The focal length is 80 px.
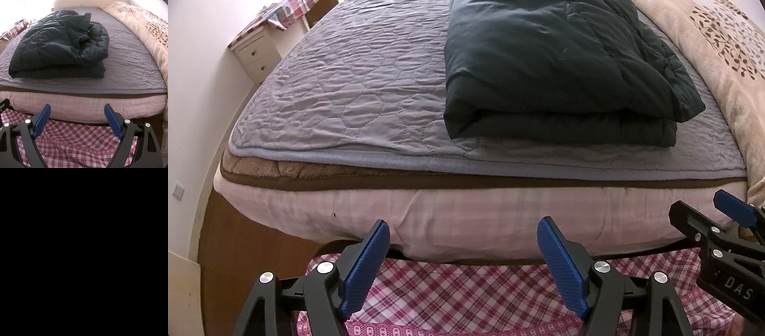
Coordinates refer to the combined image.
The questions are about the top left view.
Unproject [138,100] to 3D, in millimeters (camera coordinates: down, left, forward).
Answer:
(48, -163, 191)

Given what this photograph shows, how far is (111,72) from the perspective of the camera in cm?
22.6

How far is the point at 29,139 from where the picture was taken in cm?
4.1

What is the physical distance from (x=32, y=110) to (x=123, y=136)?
251 millimetres

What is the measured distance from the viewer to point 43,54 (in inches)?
5.18

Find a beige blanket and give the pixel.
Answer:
(155, 38)

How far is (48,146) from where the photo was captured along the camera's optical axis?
166mm

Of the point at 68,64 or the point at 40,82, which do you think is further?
the point at 40,82

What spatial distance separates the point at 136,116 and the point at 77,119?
0.586 ft

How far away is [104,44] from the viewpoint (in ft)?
0.490

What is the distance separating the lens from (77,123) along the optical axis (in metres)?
0.223

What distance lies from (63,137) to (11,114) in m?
0.222

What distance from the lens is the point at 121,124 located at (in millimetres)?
69

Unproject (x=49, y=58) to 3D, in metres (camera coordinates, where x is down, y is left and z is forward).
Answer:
(-0.049, 0.064, 0.134)

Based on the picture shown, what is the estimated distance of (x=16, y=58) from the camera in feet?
0.458

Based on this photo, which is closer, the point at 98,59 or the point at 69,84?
the point at 98,59

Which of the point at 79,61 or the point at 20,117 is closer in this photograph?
the point at 79,61

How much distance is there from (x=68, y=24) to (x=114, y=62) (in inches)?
7.29
